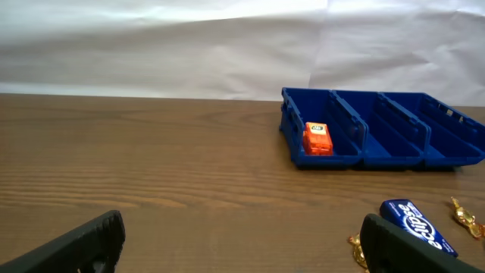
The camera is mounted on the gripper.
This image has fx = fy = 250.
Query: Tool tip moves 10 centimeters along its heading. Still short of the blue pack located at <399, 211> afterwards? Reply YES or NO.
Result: YES
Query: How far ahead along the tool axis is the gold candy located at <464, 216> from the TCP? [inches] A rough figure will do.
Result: About 7 inches
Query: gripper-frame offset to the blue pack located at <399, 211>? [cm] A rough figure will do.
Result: 19 centimeters right, then 14 centimeters down, then 17 centimeters forward
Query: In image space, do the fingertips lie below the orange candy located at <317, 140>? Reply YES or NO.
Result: YES
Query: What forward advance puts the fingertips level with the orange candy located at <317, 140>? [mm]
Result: About 285 millimeters
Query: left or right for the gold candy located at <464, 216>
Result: Right
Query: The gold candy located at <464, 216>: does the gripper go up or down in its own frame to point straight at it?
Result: Down
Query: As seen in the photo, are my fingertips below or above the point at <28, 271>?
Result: Above
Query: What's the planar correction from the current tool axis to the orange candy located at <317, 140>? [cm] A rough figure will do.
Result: 11 centimeters right, then 11 centimeters down
